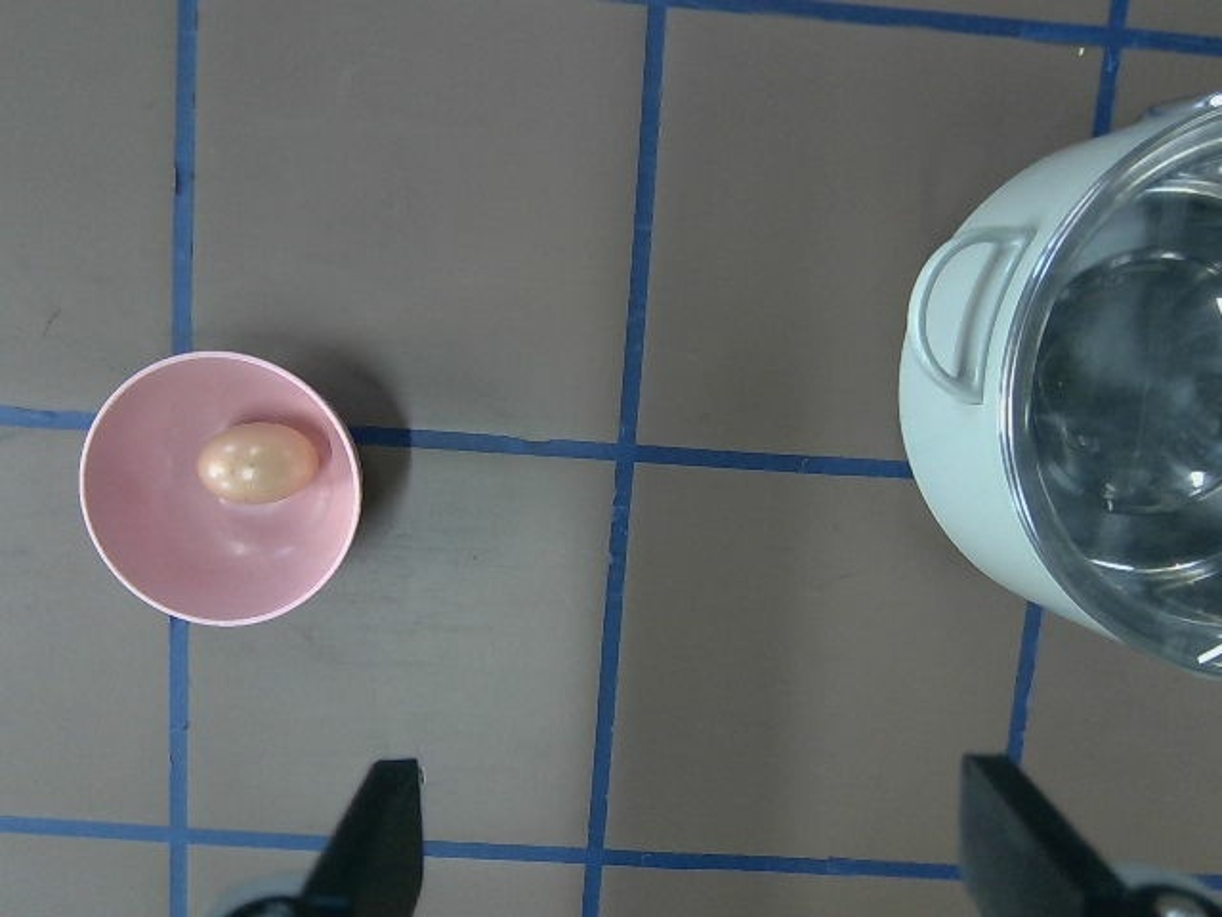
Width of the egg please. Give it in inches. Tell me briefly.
1.6 inches
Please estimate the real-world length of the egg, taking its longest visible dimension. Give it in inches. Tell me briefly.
close to 2.3 inches
